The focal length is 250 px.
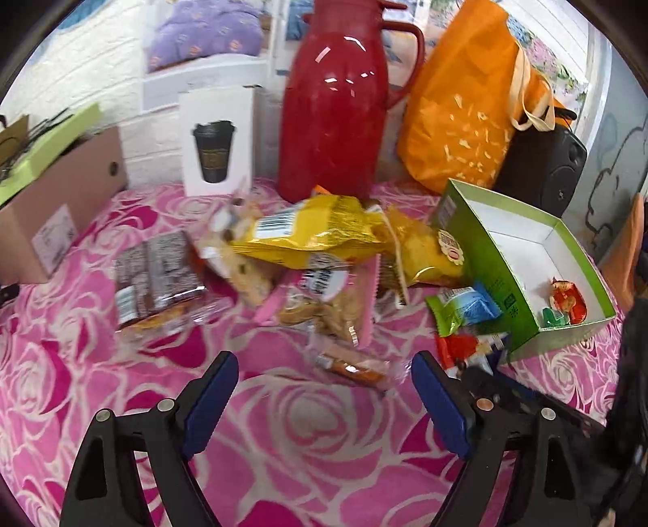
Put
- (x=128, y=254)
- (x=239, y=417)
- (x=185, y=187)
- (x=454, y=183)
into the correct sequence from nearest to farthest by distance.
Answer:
1. (x=239, y=417)
2. (x=128, y=254)
3. (x=454, y=183)
4. (x=185, y=187)

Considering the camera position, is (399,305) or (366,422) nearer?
(366,422)

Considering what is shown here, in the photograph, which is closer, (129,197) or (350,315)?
(350,315)

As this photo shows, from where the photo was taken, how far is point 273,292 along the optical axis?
7.55 inches

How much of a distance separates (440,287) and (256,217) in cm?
18.5

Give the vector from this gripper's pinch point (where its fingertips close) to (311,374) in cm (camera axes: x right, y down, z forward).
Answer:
(-0.9, 2.6, 3.1)

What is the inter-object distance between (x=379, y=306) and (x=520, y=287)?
12.4 centimetres

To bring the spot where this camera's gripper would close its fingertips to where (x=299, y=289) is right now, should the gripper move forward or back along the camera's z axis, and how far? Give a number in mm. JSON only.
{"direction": "forward", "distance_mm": 34}

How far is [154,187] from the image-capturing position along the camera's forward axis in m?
0.307

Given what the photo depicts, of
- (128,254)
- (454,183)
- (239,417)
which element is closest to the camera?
(239,417)

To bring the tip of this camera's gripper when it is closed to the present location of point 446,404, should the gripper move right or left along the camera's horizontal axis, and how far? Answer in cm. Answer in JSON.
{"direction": "right", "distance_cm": 4.3}

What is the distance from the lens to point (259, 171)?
37.4 cm

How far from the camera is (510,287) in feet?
0.551

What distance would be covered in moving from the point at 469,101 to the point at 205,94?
1.140 feet

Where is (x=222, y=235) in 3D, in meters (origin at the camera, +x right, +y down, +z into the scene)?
(-0.064, -0.031, 0.144)

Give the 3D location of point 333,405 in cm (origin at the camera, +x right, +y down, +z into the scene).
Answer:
(0.5, 7.8, 14.9)

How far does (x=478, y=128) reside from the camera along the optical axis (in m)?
0.274

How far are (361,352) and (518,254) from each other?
32.9cm

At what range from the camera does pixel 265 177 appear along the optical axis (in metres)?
0.382

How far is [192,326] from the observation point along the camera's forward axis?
0.169 metres

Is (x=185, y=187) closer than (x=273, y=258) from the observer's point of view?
No

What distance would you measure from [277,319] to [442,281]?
0.149 metres

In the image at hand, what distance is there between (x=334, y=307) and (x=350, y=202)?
0.075m

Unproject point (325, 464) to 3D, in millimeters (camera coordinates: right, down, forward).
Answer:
(0, 109, 122)

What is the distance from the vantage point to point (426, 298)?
22.1cm

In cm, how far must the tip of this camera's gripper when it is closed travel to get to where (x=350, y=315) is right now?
3.5

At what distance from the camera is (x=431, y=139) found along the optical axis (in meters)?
0.263
